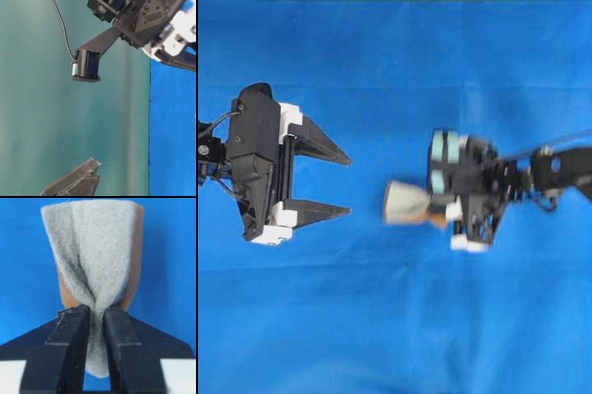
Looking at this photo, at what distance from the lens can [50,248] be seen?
182 millimetres

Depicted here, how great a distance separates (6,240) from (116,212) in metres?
0.08

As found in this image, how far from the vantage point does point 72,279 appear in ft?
0.51

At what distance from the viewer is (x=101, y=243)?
0.512 feet

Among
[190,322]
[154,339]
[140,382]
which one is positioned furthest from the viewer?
[190,322]

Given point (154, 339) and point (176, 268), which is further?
point (176, 268)

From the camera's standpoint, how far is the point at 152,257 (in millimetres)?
181

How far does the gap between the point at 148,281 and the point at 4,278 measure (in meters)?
0.10

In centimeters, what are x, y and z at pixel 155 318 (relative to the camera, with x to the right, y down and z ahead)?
(3.8, 1.5, 17.9)

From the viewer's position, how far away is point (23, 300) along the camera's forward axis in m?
0.18

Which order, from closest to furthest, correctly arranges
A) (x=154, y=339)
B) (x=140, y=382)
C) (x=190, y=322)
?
(x=140, y=382) < (x=154, y=339) < (x=190, y=322)

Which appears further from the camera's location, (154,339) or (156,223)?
(156,223)

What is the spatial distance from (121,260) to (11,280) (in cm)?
7.8

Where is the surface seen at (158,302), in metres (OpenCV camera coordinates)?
(0.040, 0.004, 0.179)

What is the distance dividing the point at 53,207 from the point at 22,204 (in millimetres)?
37

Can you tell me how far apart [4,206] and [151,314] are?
4.82 inches

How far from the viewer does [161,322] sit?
0.587ft

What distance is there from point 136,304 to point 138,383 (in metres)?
0.11

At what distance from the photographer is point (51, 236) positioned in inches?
6.18

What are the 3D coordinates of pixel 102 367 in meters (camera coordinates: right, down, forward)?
(0.003, 0.043, 0.162)

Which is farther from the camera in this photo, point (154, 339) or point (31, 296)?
point (31, 296)

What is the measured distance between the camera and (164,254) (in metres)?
0.18

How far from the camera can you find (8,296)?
183mm
